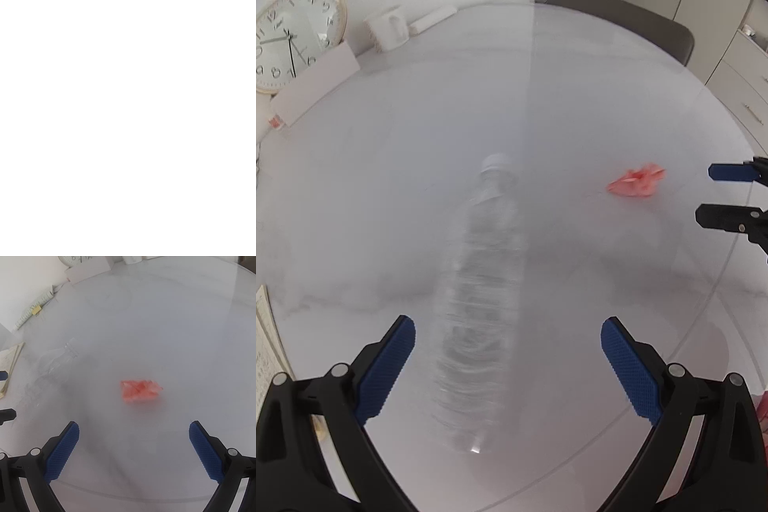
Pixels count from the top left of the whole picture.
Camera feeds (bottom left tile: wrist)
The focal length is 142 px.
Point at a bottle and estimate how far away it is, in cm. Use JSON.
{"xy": [55, 361], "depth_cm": 27.8}
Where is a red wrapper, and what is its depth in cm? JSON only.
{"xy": [139, 391], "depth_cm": 17.9}
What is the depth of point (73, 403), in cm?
22.0
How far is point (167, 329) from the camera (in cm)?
22.6
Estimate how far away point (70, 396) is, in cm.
22.7
